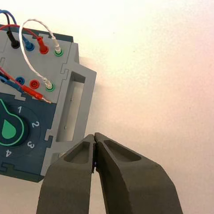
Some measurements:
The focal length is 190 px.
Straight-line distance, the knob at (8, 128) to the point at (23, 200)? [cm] Estimated: 15.5 centimeters.
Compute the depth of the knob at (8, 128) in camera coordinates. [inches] I'd say 9.0 inches.
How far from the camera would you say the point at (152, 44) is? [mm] 395 millimeters or so.
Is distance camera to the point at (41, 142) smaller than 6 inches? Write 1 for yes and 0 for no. 0
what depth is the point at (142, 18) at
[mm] About 406 millimeters.
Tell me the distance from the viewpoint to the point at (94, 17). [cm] The camera is 39.6 centimeters from the point at (94, 17).
